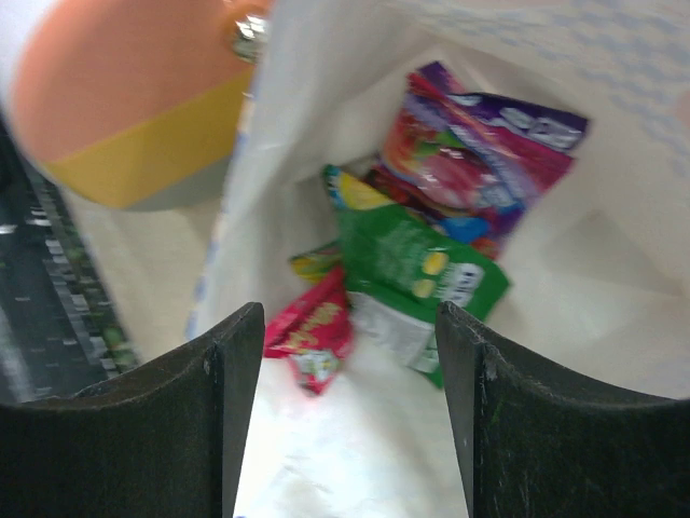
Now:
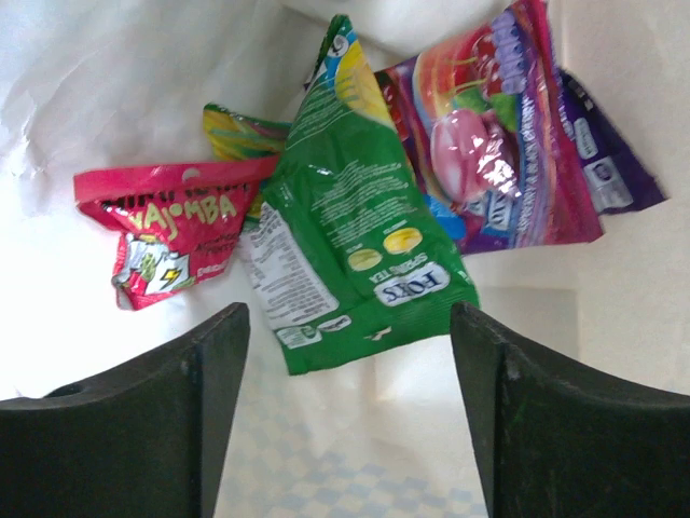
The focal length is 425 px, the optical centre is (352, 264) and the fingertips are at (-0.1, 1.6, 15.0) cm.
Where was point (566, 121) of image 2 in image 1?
[491, 117]
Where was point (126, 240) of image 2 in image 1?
[291, 359]
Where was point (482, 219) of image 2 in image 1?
[491, 207]
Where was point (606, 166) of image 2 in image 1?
[545, 123]
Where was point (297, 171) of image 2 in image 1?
[355, 263]
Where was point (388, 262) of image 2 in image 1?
[437, 281]
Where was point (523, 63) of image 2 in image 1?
[434, 111]
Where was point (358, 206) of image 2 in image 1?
[399, 260]
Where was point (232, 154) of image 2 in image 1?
[318, 277]
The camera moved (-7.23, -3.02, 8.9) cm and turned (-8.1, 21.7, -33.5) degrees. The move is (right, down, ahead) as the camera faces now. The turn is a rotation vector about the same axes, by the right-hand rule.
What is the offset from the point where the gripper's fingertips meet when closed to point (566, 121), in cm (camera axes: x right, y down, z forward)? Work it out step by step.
Same point in image 1: (491, 117)
Lens distortion: small
Without the rotation = (491, 117) rotated by (8.1, -21.7, 33.5) degrees = (408, 119)
Shift in x = 408 - 566 = -158 px
Pixels from centre = 408 - 352 = 56 px
Depth = (focal length * move right - pixels from centre * move ahead) / shift = (425 * (-7.23) - 56 * 8.9) / (-158) = (-3072.75 - 498.4) / (-158) = -3571.15 / (-158) = 22.6 cm
Right of the camera: about 11.6 cm
Down from the camera: about -7.7 cm
Offset = (right, down, depth) - fingertips = (11.6, -7.7, 22.6) - (-0.1, 1.6, 15.0) = (11.7, -9.3, 7.6) cm
If I closed now, would that point be between the fingertips? no
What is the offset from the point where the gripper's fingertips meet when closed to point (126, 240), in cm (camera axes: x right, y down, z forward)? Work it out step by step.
Same point in image 1: (291, 359)
Lens distortion: small, but the shift is too small to rely on once the turn is undone
Estimated depth: about 19.9 cm
Right of the camera = (x - centre x) * depth / focal length = (126 - 352) * 19.9 / 425 = -10.6 cm
Down from the camera = (y - centre y) * depth / focal length = (240 - 264) * 19.9 / 425 = -1.1 cm
Offset = (right, down, depth) - fingertips = (-10.6, -1.1, 19.9) - (-0.1, 1.6, 15.0) = (-10.5, -2.7, 4.9) cm
If I closed now, would that point be between the fingertips? no
